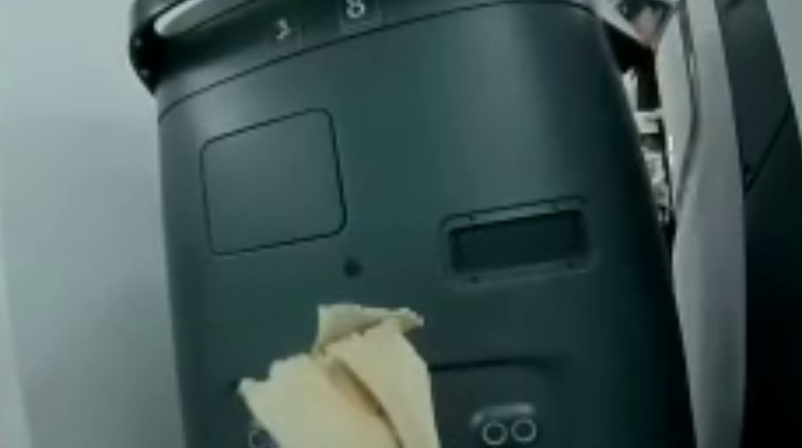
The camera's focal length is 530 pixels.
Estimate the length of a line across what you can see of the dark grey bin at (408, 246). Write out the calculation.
Physical size ≈ 50.1 cm
Opposite edges: (171, 277), (657, 209)
Size in pixels = √((657 − 171)² + (277 − 209)²) = 491 px
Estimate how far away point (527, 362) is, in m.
0.43
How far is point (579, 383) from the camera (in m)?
0.42
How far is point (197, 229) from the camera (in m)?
0.56
